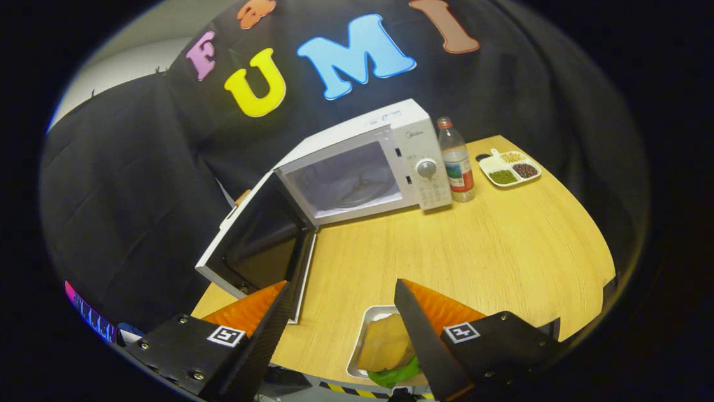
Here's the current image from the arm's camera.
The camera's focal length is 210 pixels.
**Based on this photo, what's the distance between the food at pixel <387, 347> and the spot at <329, 156>?**
Approx. 422 mm.

**How much is the distance from the small white divided dish at pixel <511, 168> to the spot at <430, 293>?**
Approx. 495 mm.

**At which pixel can you see a white tray, and how far away, in millimeters?**
<362, 337>, 255 mm

